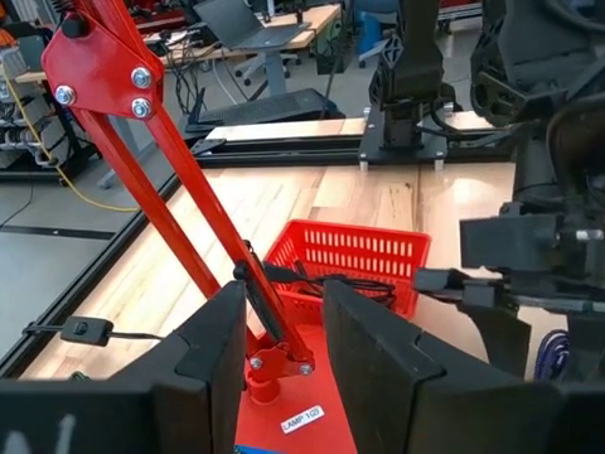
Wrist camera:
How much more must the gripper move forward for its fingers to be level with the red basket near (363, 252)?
30.0 cm
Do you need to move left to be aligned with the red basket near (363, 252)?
Nope
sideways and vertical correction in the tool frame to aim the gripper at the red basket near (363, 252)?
Right: 10.8 cm / down: 11.2 cm
